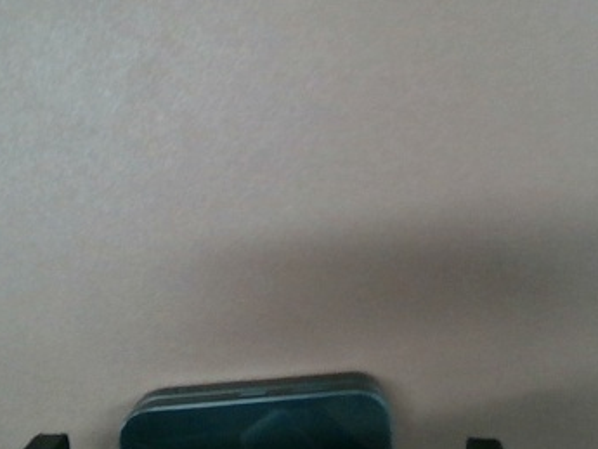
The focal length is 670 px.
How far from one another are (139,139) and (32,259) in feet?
0.148

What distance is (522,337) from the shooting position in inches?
7.43

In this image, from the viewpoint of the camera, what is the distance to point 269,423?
0.576ft

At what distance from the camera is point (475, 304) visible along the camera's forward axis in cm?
18.8

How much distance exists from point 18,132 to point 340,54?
92mm

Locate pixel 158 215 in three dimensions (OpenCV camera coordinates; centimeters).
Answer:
(-3.9, -0.3, 18.8)

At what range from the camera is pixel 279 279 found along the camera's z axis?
0.189m

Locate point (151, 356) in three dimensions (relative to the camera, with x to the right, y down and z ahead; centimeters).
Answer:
(-4.1, 3.7, 19.0)

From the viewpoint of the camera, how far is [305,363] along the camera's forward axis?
7.48 inches

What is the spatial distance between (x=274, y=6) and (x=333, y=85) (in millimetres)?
27

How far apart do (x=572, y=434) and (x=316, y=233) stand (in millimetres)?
94

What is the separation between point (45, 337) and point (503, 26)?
0.154 m

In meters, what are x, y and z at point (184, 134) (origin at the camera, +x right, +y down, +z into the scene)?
(-0.032, -0.025, 0.186)

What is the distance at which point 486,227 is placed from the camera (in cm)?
18.7

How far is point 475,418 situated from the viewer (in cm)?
19.0

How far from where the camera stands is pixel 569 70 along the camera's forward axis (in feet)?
0.603

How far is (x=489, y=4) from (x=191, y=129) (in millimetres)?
90

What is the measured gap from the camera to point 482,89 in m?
0.184
